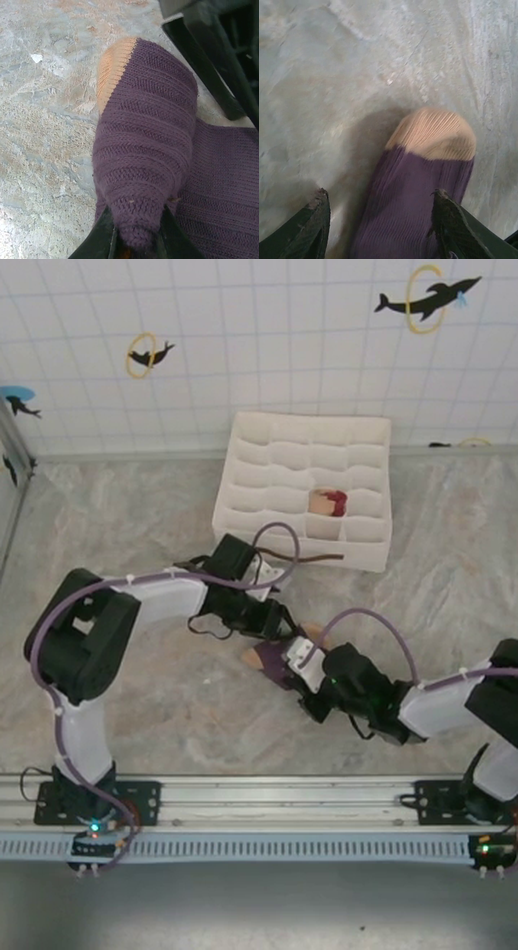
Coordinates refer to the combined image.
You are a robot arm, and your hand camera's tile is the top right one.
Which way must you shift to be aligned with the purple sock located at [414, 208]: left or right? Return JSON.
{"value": "right"}

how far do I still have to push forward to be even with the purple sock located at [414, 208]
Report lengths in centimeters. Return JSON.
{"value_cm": 2.0}

